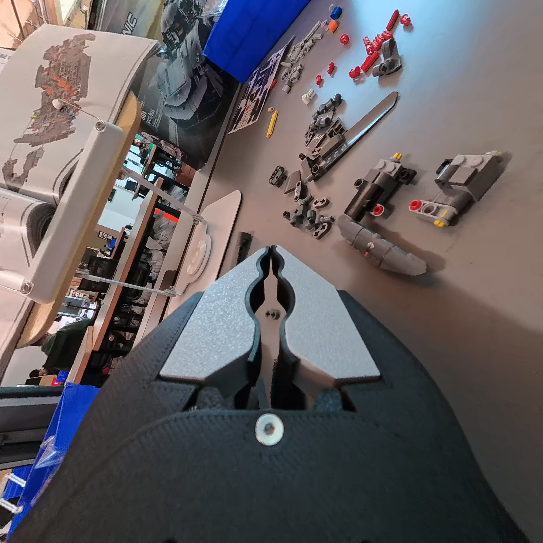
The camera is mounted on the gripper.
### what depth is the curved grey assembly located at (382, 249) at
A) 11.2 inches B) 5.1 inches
B) 5.1 inches

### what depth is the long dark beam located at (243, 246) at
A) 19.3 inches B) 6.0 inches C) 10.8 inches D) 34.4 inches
C) 10.8 inches

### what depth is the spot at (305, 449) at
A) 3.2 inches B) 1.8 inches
B) 1.8 inches

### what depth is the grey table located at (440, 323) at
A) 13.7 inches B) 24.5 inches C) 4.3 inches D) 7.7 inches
C) 4.3 inches

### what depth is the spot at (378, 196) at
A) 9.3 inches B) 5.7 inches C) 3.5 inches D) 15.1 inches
B) 5.7 inches

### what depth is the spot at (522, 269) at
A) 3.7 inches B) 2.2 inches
A) 3.7 inches

